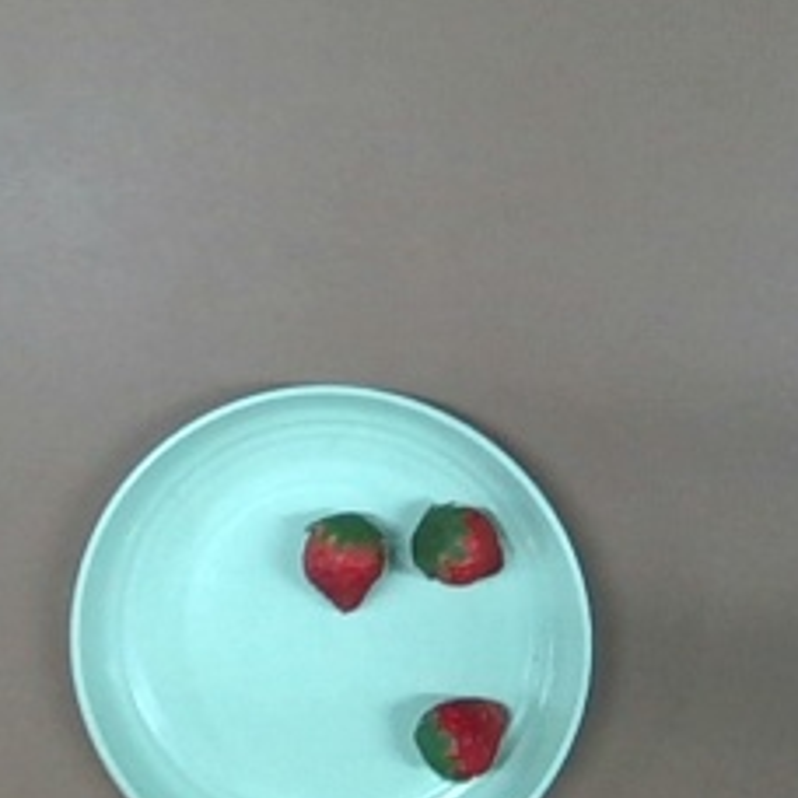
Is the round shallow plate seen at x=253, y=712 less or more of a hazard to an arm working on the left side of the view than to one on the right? more
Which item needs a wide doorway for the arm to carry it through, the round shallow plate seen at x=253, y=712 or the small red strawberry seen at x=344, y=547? the round shallow plate
